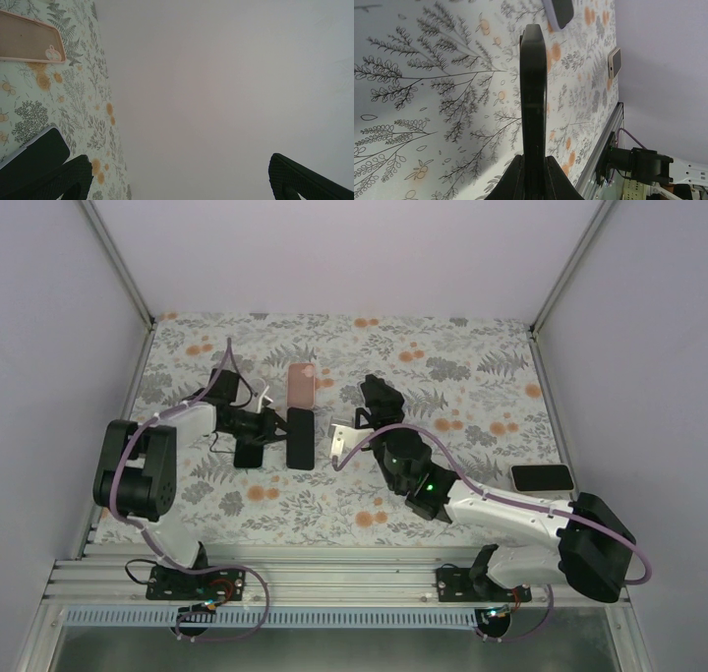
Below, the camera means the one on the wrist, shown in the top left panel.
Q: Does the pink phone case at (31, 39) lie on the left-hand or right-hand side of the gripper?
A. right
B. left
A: B.
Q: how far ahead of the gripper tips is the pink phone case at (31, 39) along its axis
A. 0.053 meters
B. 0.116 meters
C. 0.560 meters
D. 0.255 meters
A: D.
